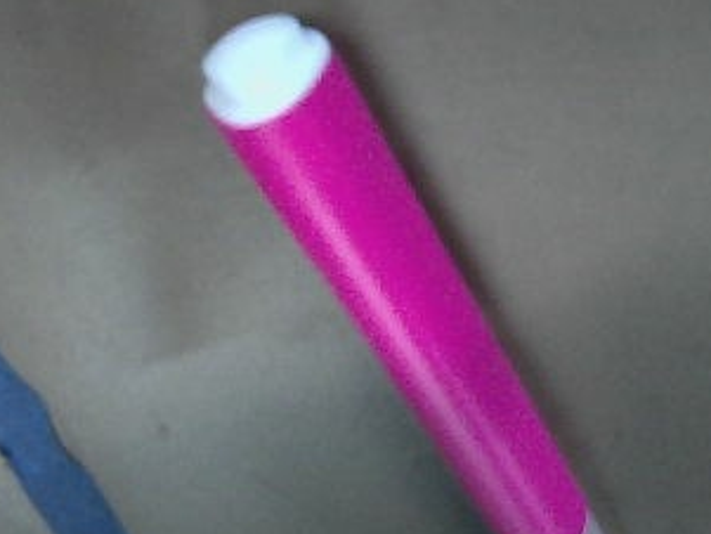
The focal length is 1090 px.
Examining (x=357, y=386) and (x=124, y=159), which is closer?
(x=124, y=159)

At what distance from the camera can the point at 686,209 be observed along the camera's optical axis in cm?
14.7

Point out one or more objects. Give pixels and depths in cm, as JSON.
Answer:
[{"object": "pink pen", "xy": [421, 398], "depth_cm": 14.8}]

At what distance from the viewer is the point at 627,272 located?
154mm

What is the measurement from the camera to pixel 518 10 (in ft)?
0.416

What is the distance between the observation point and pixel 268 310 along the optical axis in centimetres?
15.2

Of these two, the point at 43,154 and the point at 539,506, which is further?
the point at 539,506

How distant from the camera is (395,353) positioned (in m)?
0.143

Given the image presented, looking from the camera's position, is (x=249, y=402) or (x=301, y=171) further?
(x=249, y=402)

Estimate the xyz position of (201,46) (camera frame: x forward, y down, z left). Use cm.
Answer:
(12.7, -2.6, 1.8)

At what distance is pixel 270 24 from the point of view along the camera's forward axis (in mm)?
121

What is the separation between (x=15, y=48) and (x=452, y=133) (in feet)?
0.171

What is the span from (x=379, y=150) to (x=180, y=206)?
2.8 centimetres

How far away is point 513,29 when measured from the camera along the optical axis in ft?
0.421

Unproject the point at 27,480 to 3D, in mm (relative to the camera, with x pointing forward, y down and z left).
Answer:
(168, 31, 48)

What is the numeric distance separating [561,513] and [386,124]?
69 mm

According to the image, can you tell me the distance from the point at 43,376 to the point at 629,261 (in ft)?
0.271

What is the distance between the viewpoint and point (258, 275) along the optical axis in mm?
148
